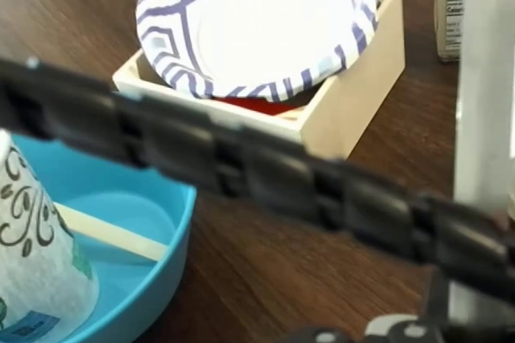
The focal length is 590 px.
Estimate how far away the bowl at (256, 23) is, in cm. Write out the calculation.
Real span ≈ 14.3 cm
Opposite edges: (137, 29), (375, 29)
Apparent span = 375 - 137 = 238 px
Distance from the camera = focal length * real span / apparent span = 590 * 14.3 / 238 = 35.4 cm
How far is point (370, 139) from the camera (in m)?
0.389
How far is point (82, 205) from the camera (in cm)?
37.6
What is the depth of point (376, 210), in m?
0.085
